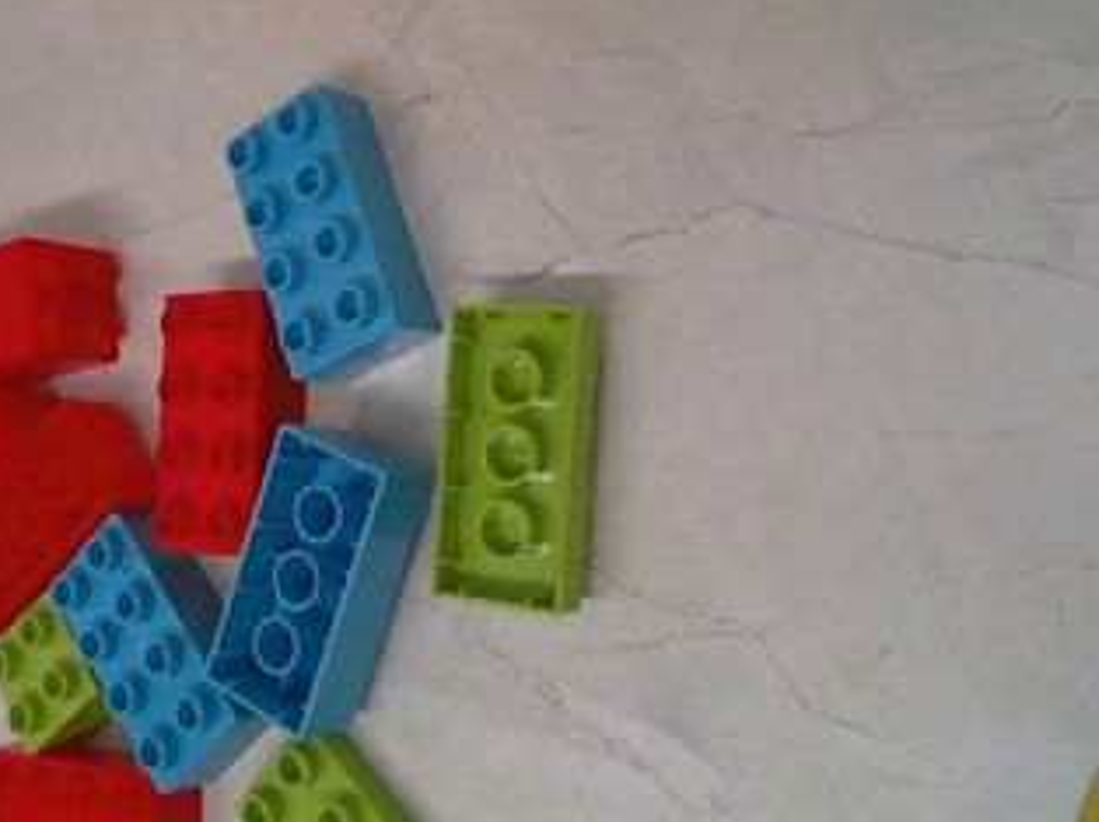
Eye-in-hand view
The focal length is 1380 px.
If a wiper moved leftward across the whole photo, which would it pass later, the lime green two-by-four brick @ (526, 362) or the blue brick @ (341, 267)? the blue brick
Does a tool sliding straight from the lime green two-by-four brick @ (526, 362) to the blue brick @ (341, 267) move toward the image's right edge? no
